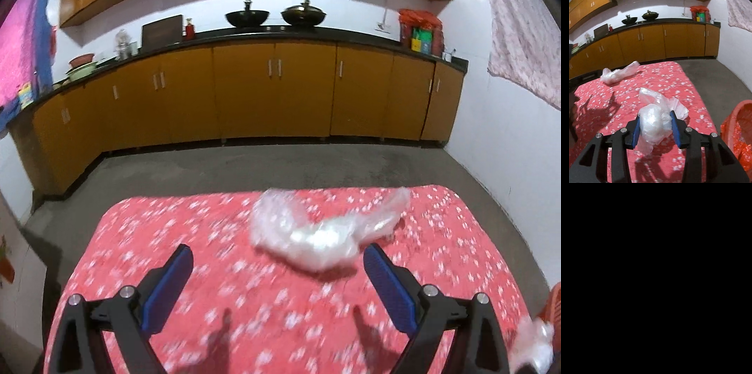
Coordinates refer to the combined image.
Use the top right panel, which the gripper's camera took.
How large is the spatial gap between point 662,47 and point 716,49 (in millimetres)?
1146

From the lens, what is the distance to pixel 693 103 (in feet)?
0.601

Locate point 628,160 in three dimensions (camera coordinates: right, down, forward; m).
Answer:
(-0.053, 0.115, 0.104)

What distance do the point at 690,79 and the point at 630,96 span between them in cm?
98.6

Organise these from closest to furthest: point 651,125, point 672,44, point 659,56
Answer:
point 651,125 < point 672,44 < point 659,56

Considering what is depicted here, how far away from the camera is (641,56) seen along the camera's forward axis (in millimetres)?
1401

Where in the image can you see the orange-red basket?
(747, 132)

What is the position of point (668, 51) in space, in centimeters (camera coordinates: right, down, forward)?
(14.0, -69.4, 138.5)

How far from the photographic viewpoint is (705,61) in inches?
57.45

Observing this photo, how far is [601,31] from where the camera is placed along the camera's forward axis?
1.248 m

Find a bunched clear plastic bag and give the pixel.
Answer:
(655, 125)

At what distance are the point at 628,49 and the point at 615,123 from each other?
1434 mm

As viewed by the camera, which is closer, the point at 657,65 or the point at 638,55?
the point at 657,65

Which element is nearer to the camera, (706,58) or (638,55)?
(638,55)

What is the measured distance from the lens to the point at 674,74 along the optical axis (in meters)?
0.280

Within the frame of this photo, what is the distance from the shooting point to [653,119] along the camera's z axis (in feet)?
0.314

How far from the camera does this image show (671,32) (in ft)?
3.783

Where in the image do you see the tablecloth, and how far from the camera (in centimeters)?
(671,79), 25.9 centimeters

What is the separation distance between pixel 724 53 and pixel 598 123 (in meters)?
1.927

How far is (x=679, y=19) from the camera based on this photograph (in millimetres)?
1360
